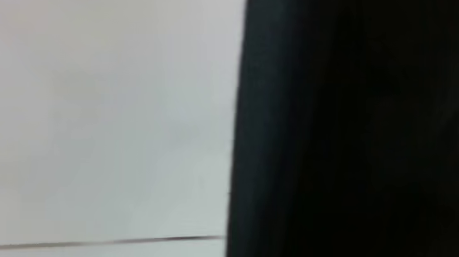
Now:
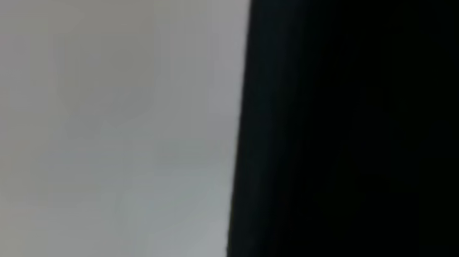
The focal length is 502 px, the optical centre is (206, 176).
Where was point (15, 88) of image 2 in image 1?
[142, 115]
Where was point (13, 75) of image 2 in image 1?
[141, 108]
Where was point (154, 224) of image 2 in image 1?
[223, 197]
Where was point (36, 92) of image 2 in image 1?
[153, 117]
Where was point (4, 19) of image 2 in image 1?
[136, 76]
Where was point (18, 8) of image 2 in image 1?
[143, 69]
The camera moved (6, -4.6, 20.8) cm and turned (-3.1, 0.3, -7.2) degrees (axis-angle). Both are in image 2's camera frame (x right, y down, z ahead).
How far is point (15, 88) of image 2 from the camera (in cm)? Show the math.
In image 1: (142, 115)
Lens distortion: small
With the camera's turn undone = (142, 115) rotated by (3.1, -0.3, 7.2) degrees = (149, 79)
Disparity in x = 149 - 15 = 134 px
Pixels from centre = 149 - 206 = -57 px
Depth = (focal length * move right - pixels from centre * move ahead) / disparity = (502 * 6 - (-57) * 20.8) / 134 = (3012 - (-1185.6)) / 134 = 4197.6 / 134 = 31.3 cm
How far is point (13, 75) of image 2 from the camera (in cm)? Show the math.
In image 1: (141, 108)
Lens distortion: small
With the camera's turn undone = (141, 108) rotated by (3.1, -0.3, 7.2) degrees = (149, 72)
Disparity in x = 149 - 13 = 136 px
Pixels from centre = 149 - 206 = -57 px
Depth = (focal length * move right - pixels from centre * move ahead) / disparity = (502 * 6 - (-57) * 20.8) / 136 = (3012 - (-1185.6)) / 136 = 4197.6 / 136 = 30.9 cm
